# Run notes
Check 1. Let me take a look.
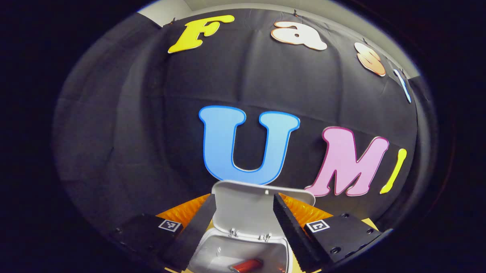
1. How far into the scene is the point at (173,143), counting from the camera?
about 0.48 m
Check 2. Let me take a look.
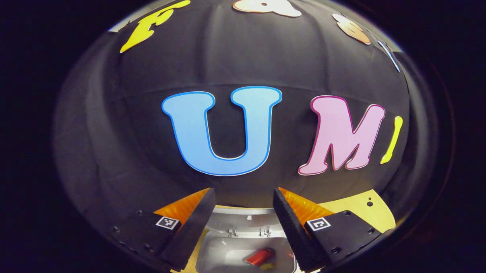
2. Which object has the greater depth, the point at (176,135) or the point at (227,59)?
the point at (176,135)
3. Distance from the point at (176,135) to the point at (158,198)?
about 0.47 m
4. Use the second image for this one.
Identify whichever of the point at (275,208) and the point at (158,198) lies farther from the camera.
the point at (158,198)
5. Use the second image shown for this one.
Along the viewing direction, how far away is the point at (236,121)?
about 0.35 m
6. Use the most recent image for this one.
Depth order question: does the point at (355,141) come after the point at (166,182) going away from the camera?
nope
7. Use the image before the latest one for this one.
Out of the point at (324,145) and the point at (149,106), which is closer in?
the point at (324,145)
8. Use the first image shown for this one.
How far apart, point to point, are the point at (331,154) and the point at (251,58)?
about 0.48 m
